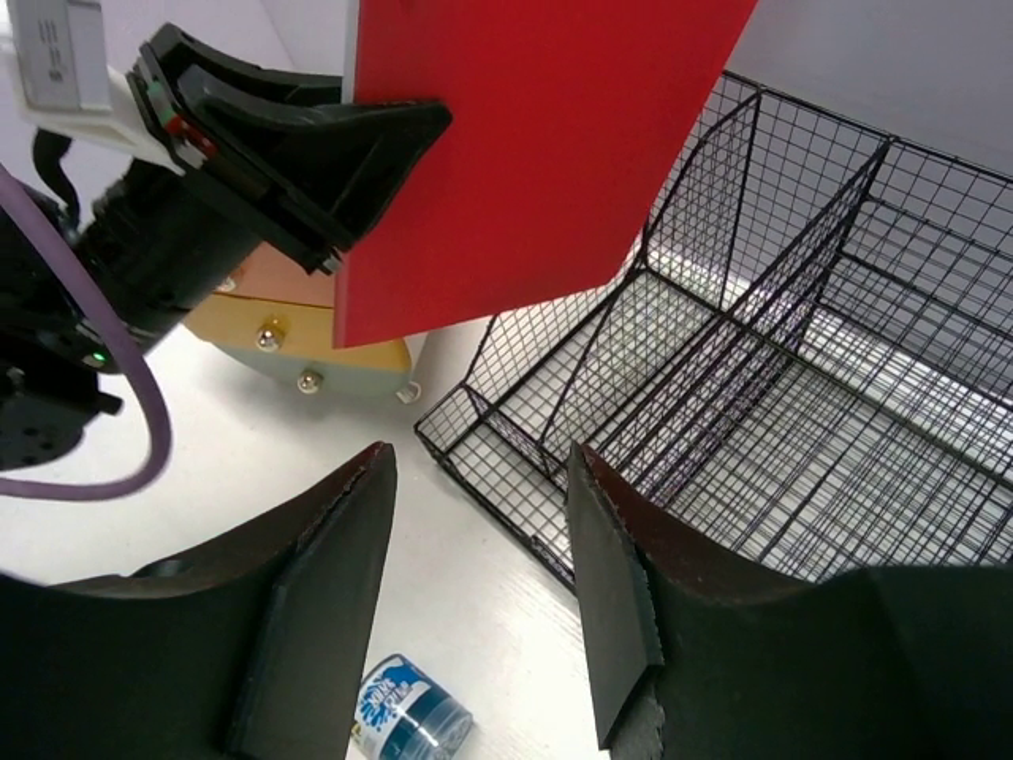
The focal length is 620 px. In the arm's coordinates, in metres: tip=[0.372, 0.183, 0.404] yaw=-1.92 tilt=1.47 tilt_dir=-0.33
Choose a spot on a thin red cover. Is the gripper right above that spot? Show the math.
Thin red cover: pixel (575, 98)
Going straight down, the gripper lands at: (580, 688)
Gap right in the image ≈ 0.032 m
Gap up in the image ≈ 0.252 m
Image right, in the arm's axes = (cos(yaw), sin(yaw)) = (cos(-1.92), sin(-1.92)) = (-0.342, -0.940)
Image up, in the arm's axes = (-sin(yaw), cos(yaw)) = (0.940, -0.342)
Move = gap right * image right + gap up * image up = 0.032 * (-0.342, -0.940) + 0.252 * (0.940, -0.342) = (0.226, -0.116) m
Target = tip + move = (0.372, 0.183) + (0.226, -0.116) = (0.598, 0.067) m
Length of the move = sqrt(0.226^2 + (-0.116)^2) = 0.254 m
Lined up (within 0.02 m)? 0.254 >= 0.02, so no
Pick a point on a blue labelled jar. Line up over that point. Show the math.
Blue labelled jar: pixel (409, 719)
Going straight down, the gripper lands at: (580, 688)
Gap right in the image ≈ -0.115 m
Gap up in the image ≈ -0.026 m
Image right, in the arm's axes = (cos(yaw), sin(yaw)) = (cos(-1.92), sin(-1.92)) = (-0.342, -0.940)
Image up, in the arm's axes = (-sin(yaw), cos(yaw)) = (0.940, -0.342)
Move = gap right * image right + gap up * image up = -0.115 * (-0.342, -0.940) + (-0.026) * (0.940, -0.342) = (0.015, 0.117) m
Target = tip + move = (0.372, 0.183) + (0.015, 0.117) = (0.387, 0.300) m
Length of the move = sqrt(0.015^2 + 0.117^2) = 0.118 m
Lined up to begin with (within 0.02 m)? 0.118 >= 0.02, so no
